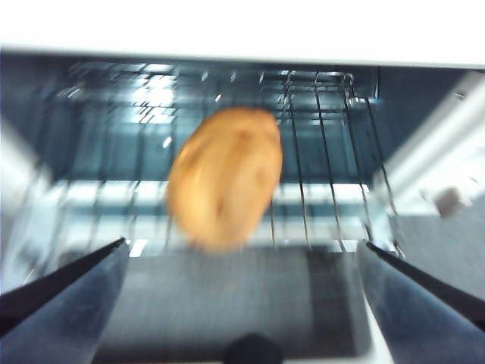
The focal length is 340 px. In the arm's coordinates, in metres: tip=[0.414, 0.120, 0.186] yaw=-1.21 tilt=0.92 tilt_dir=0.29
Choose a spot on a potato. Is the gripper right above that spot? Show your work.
Potato: at (226, 168)
Spot straight below the gripper: (225, 320)
Offset right in the image ≈ -0.009 m
Offset up in the image ≈ 0.058 m
Image right, in the arm's axes = (cos(yaw), sin(yaw)) = (cos(-1.21), sin(-1.21)) = (0.353, -0.936)
Image up, in the arm's axes = (-sin(yaw), cos(yaw)) = (0.936, 0.353)
Move = offset right × image right + offset up × image up = -0.009 × (0.353, -0.936) + 0.058 × (0.936, 0.353) = (0.051, 0.029) m
Goal = tip + move = (0.414, 0.120) + (0.051, 0.029) = (0.465, 0.149) m
Length of the move = √(0.051² + 0.029²) = 0.059 m
Lined up (within 0.02 m)? 0.059 ≥ 0.02, so no
